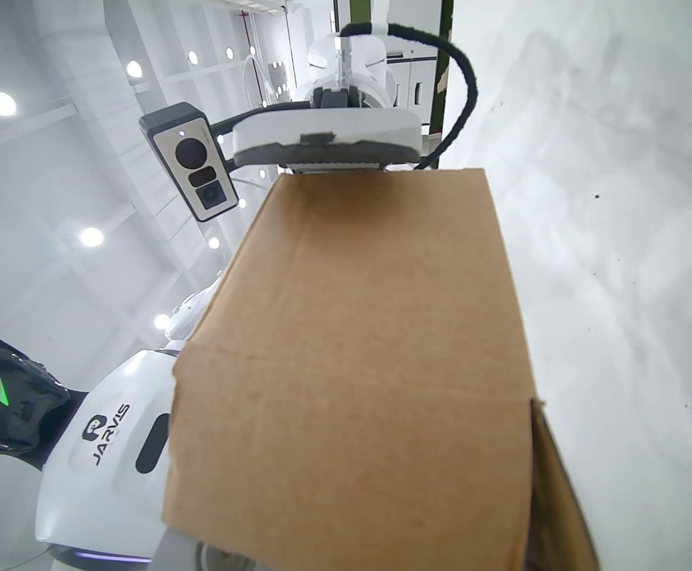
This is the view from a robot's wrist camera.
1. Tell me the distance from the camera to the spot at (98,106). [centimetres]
Approx. 346.0 centimeters
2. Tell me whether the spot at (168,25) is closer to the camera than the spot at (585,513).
Nope
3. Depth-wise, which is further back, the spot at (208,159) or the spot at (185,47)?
The spot at (185,47)
